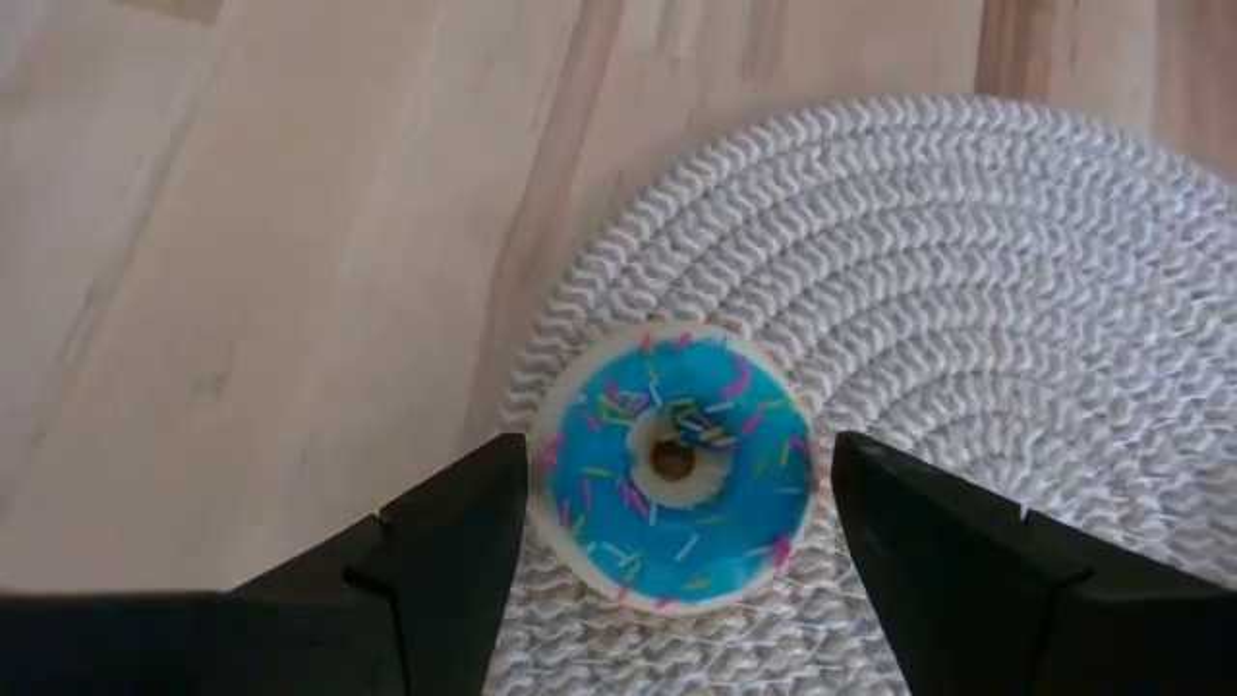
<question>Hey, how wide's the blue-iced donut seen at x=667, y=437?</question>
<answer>4.4 centimeters.</answer>
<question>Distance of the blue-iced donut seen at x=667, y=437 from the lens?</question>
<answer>10.1 centimeters.</answer>
